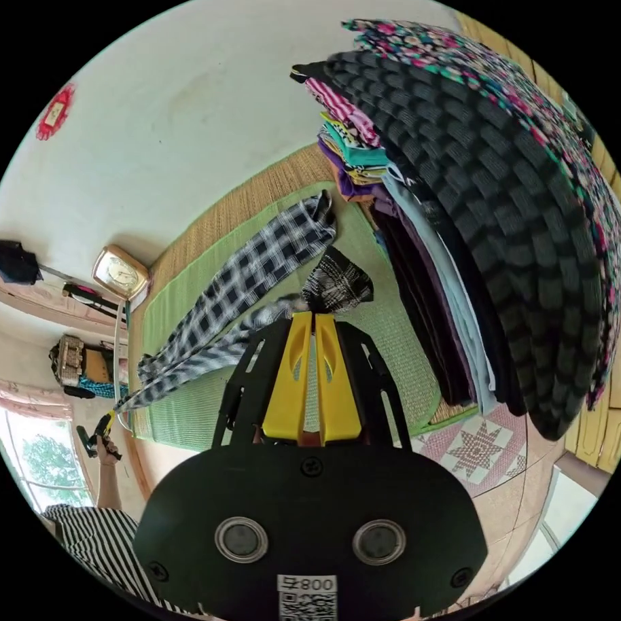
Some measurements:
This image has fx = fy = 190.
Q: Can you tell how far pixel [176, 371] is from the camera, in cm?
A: ~43.5cm
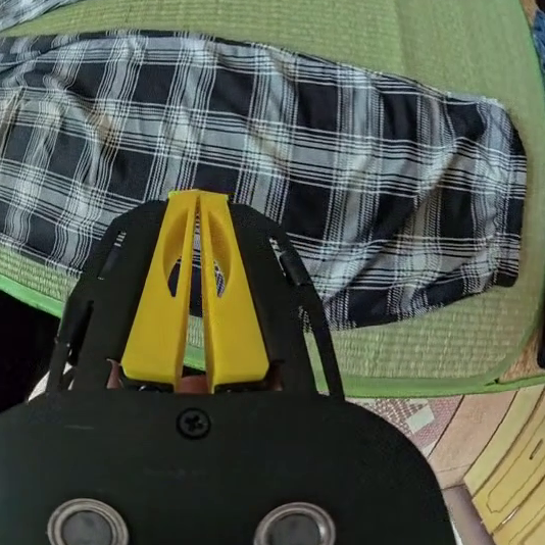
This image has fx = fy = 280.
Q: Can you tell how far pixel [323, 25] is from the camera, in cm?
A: ~15.6cm
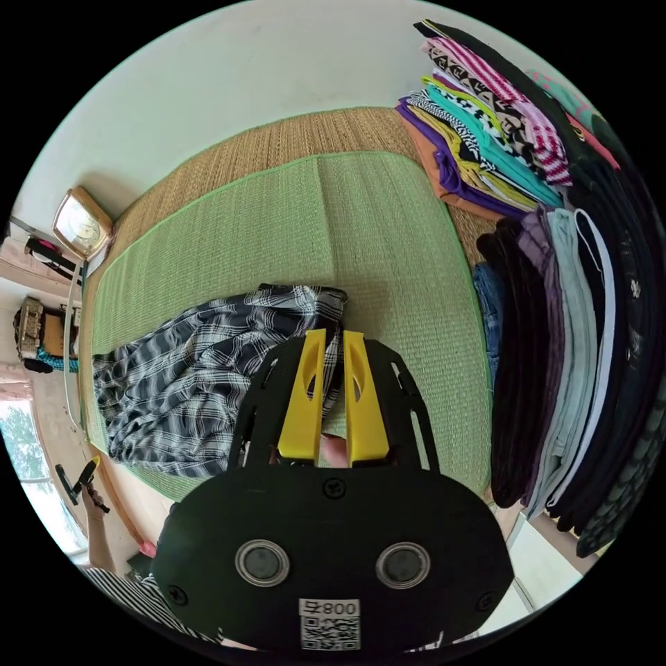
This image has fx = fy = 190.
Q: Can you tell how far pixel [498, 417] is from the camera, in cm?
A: ~15.8cm
